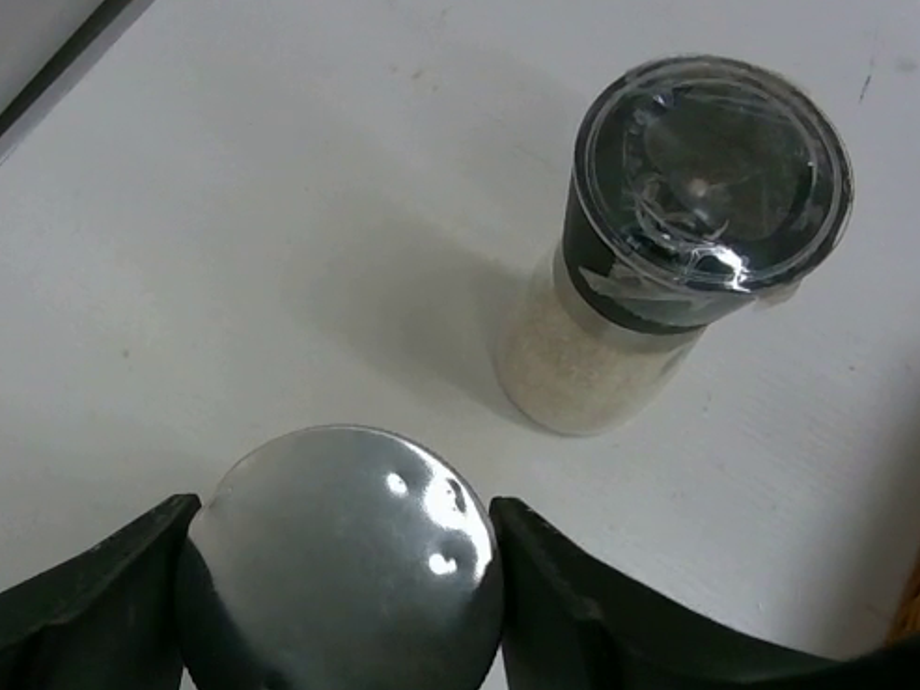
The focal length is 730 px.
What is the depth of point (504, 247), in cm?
30.2
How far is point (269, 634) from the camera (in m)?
0.116
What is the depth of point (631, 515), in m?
0.274
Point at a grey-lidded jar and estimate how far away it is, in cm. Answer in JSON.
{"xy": [711, 176], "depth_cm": 16.0}
